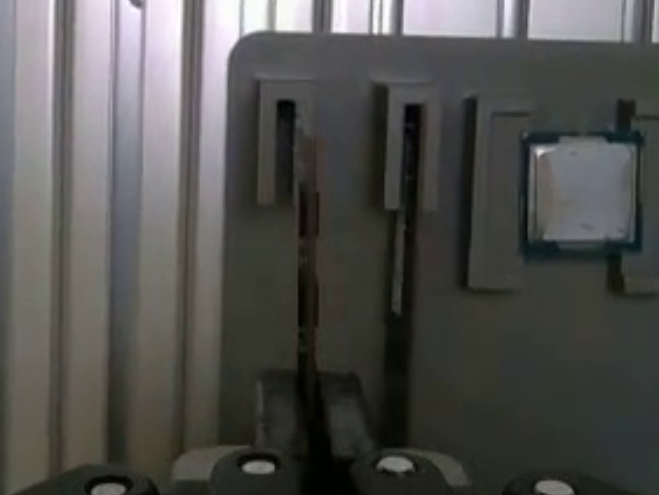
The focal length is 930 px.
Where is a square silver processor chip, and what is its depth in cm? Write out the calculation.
Pixel: (582, 177)
Edge pixels: (582, 137), (582, 247)
Size in the image = 247 − 137 = 110 px
Actual size ≈ 3.3 cm
Distance from the camera = focal length × actual size ÷ size in the image = 930 × 3.3 ÷ 110 = 27.9 cm
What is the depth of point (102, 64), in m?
0.288
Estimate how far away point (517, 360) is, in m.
0.287
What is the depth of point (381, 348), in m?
0.286
